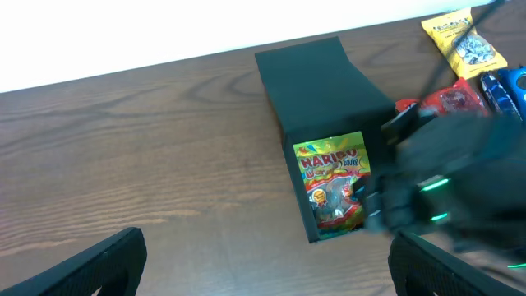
Operator: Would moving the gripper 80 cm in its pointing direction leave it still before the box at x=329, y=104?
Robot: no
Operator: does the gripper need to shift left to line up with the box
Robot: no
